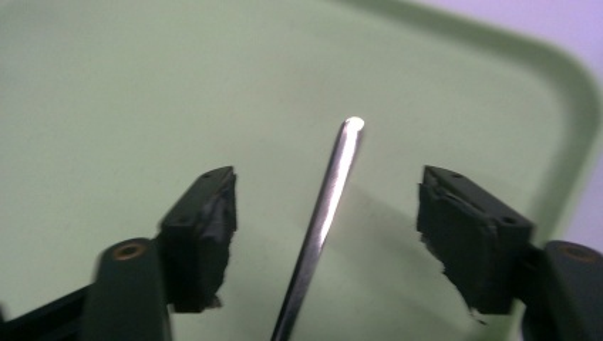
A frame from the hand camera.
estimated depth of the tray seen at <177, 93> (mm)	173
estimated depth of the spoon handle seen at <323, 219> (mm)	134
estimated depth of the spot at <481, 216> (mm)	70
